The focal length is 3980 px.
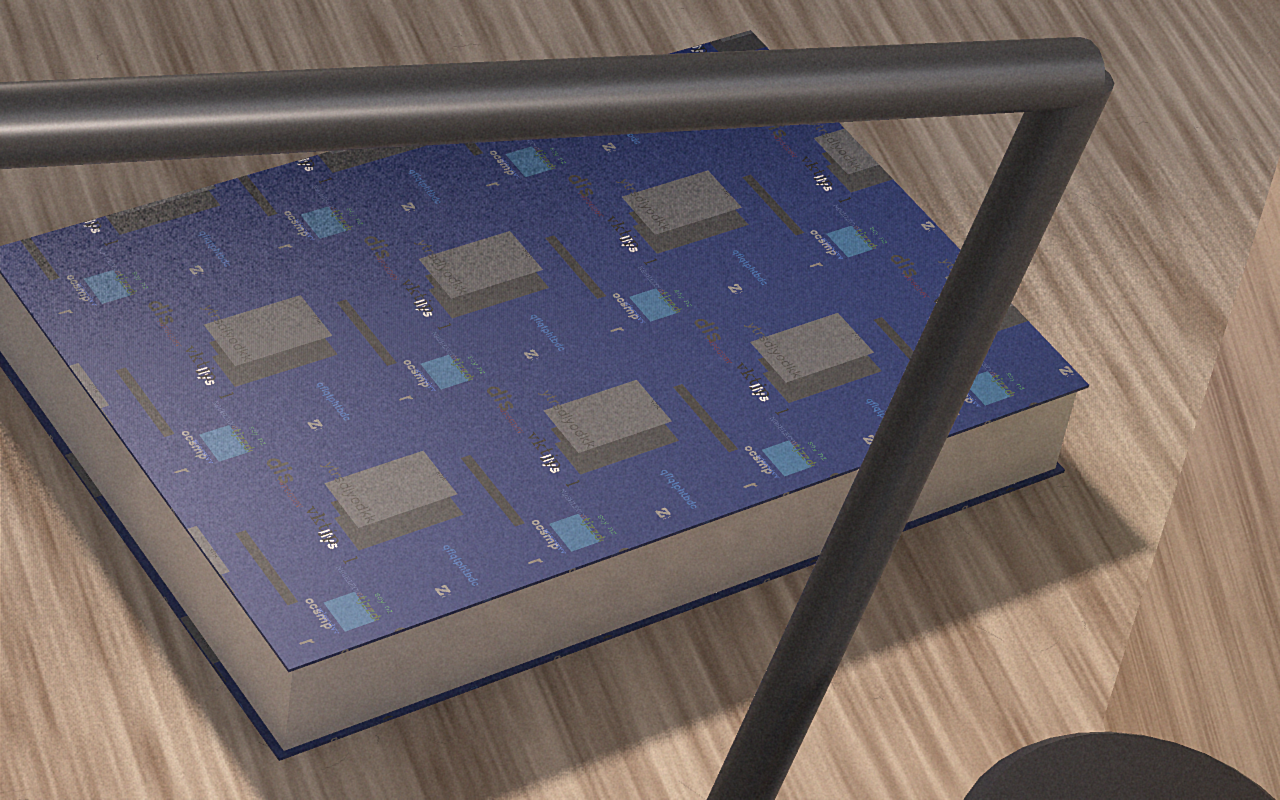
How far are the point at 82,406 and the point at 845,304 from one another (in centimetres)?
19.0

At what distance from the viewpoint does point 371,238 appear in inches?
38.69

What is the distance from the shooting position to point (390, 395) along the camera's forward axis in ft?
3.09

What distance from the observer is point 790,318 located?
3.221ft

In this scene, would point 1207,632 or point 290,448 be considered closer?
point 1207,632

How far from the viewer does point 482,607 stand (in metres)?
0.90

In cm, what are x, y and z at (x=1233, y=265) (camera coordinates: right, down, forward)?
(15.9, -3.6, 106.8)

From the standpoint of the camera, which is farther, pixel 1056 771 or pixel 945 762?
pixel 945 762

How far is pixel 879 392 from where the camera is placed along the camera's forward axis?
3.170 ft

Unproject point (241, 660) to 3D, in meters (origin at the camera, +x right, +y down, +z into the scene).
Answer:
(-0.090, 0.059, 0.901)

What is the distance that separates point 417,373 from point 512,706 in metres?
0.09

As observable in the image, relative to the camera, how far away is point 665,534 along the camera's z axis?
92.0 centimetres

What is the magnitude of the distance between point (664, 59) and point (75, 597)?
35.3 centimetres

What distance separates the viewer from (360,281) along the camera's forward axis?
97.1 cm

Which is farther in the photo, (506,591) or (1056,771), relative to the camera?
(506,591)

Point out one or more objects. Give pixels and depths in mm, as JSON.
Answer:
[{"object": "book", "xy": [496, 396], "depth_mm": 947}]

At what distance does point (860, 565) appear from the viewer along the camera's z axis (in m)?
0.72

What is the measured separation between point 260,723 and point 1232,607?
0.723ft
